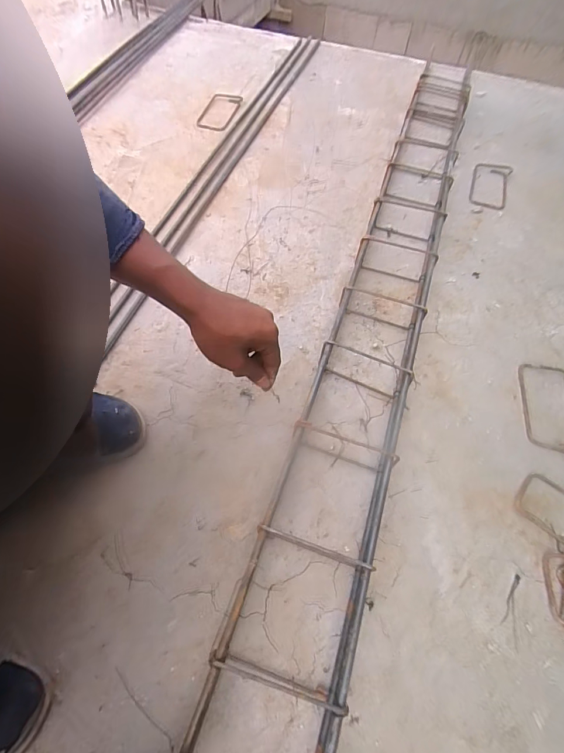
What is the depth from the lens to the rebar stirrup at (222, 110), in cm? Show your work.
Edges: (231, 94), (207, 130)
Physical size across the view: about 11.9 cm
Size in pixels = sqrt((231 - 207)^2 + (130 - 94)^2) = 43 px
Focal length: about 370 px
Depth = focal length * physical size / size in pixels = 370 * 11.9 / 43 = 102.4 cm
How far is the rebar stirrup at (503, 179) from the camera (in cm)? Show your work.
Edges: (495, 164), (486, 209)
Physical size across the view: about 11.3 cm
Size in pixels = sqrt((495 - 486)^2 + (209 - 164)^2) = 46 px
Depth = focal length * physical size / size in pixels = 370 * 11.3 / 46 = 90.9 cm
